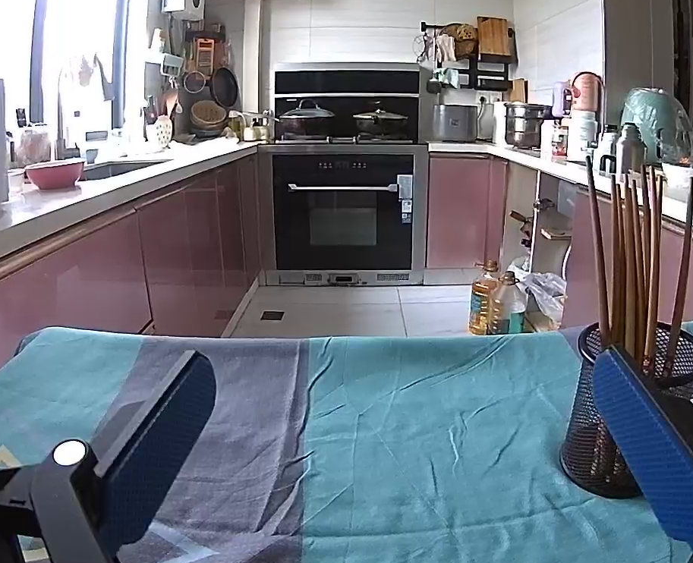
> Report the depth value at the point at x=398, y=243.
2.57 m
> Depth reading at the point at x=444, y=182?
2.43 m
> In this picture, how far from the camera is the point at x=287, y=20?
2.68 m
> How far from the camera would you say the point at x=420, y=292 is?
2.53 m
